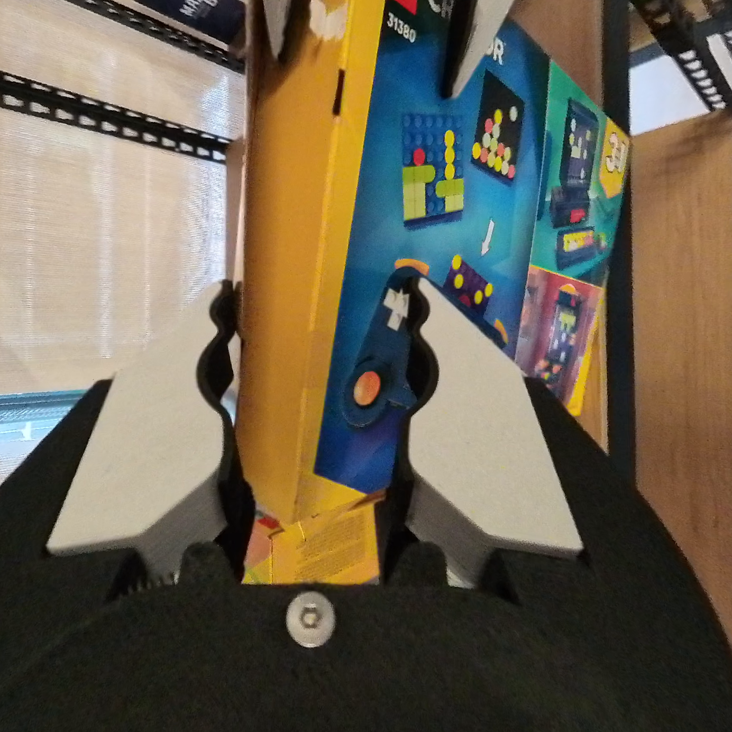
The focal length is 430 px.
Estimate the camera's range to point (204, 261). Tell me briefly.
71.1 cm.

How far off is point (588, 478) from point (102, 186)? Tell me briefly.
Best guess: 73.7 cm.

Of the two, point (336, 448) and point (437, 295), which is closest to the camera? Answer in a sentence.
Point (437, 295) is closer.

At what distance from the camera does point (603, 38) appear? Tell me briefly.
30.1 cm.

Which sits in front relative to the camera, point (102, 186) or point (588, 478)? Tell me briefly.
Should be point (588, 478).

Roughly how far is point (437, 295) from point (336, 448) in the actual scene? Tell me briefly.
Looks like 6.2 cm.

